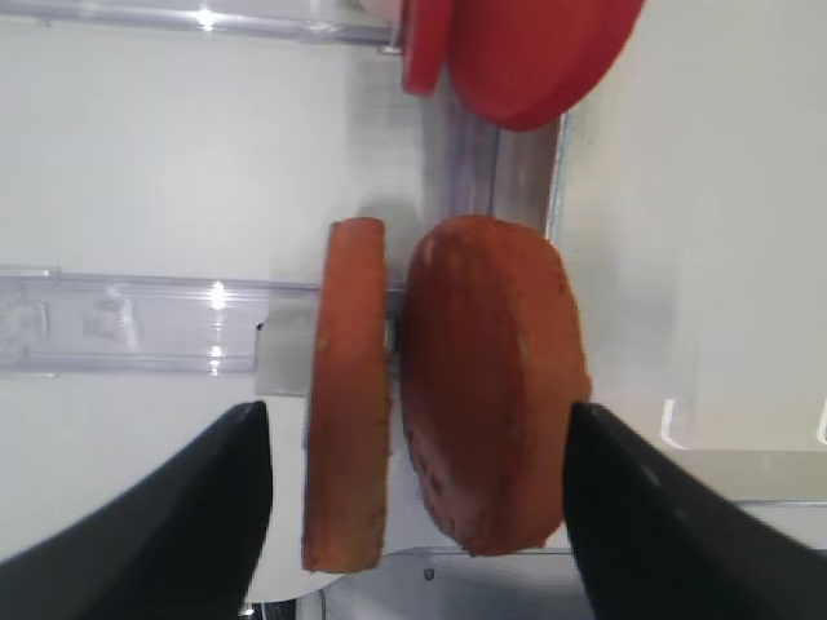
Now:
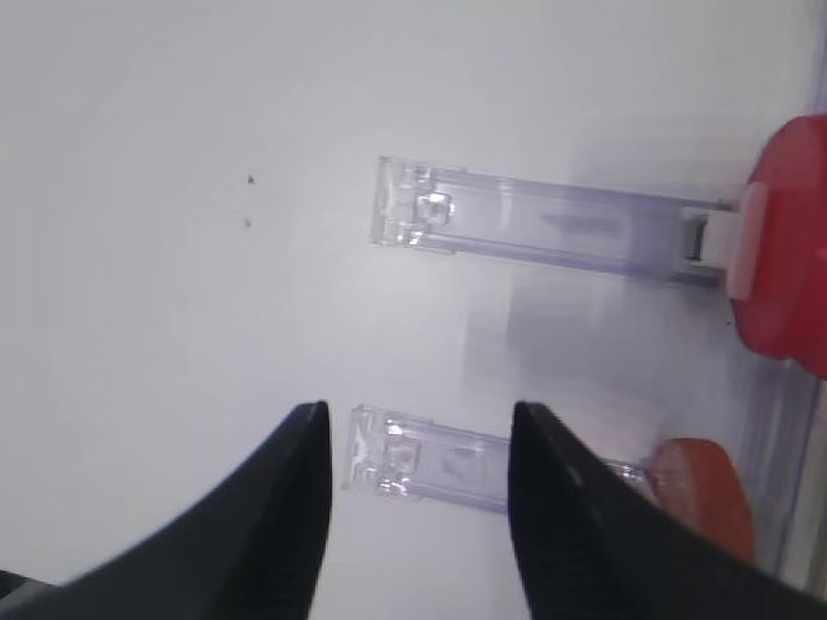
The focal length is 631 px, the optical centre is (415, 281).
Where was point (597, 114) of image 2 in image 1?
out of view
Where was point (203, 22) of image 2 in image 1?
out of view
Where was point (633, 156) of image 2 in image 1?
out of view
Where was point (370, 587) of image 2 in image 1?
[25, 493]
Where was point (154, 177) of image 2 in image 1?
out of view
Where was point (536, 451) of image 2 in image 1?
on the gripper
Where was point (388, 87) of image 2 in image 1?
out of view
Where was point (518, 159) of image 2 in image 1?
out of view
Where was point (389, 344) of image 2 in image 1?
out of view
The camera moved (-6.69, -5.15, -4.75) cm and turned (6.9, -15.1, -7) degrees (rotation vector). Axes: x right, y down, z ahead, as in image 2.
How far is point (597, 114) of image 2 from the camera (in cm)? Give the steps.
Same point in image 1: out of view, so can't triangulate
Depth by eye ≈ 26.4 cm
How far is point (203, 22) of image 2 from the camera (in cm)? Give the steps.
Same point in image 1: out of view, so can't triangulate
Depth by eye ≈ 29.4 cm
